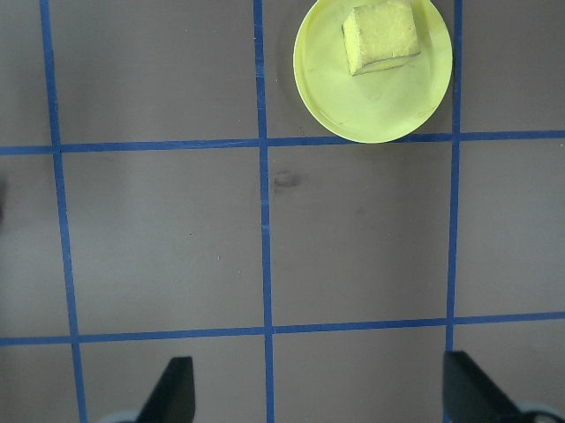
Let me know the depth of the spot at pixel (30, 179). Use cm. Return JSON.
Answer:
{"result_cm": 48.8}
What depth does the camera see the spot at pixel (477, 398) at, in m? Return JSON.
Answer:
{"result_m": 0.118}
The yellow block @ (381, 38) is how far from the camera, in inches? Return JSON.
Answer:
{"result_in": 16.8}
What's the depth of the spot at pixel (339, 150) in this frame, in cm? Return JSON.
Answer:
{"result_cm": 50.2}
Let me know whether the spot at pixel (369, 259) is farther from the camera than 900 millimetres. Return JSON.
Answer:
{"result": false}
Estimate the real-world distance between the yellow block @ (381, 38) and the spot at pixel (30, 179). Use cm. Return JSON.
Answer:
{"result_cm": 43.5}
